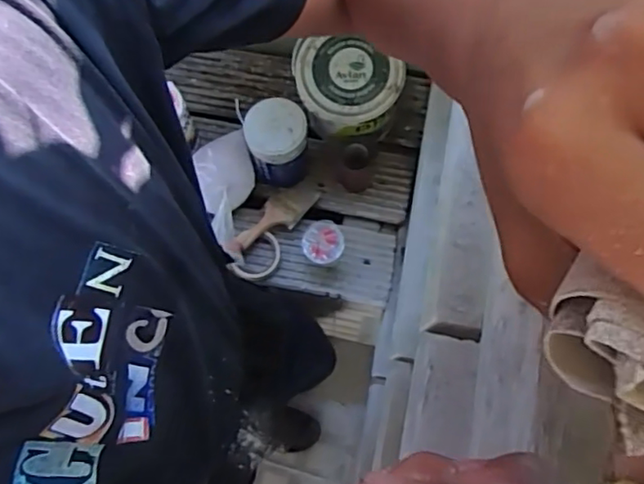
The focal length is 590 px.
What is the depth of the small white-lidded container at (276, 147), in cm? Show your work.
Opposite edges: (272, 97), (272, 186)
Physical span ≈ 16.1 cm
Span in pixels = 186 - 97 = 89 px
Distance = focal length × physical span / span in pixels = 590 × 16.1 / 89 = 106.7 cm
